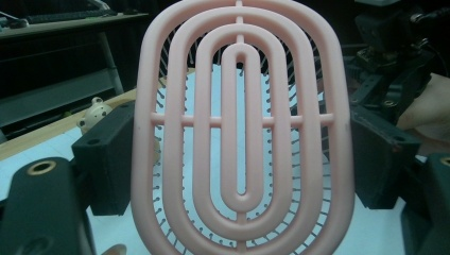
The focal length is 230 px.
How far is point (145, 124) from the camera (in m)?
0.073
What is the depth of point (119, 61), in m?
1.784
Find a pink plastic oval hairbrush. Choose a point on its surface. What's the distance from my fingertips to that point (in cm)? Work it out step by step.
Where the fingertips would meet: pixel (235, 117), depth ~ 10.8 cm
Pink plastic oval hairbrush: pixel (284, 216), depth ~ 7.2 cm
Ahead = object depth - fingertip depth = 7.2 - 10.8 = -3.6 cm
Right of the fingertips ~ 1.4 cm
Down from the fingertips ~ 3.2 cm
Straight-line distance = sqrt(ahead**2 + right**2 + down**2) = sqrt((-3.6)**2 + 1.4**2 + 3.2**2) = 5.0 cm
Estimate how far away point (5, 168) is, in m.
0.311
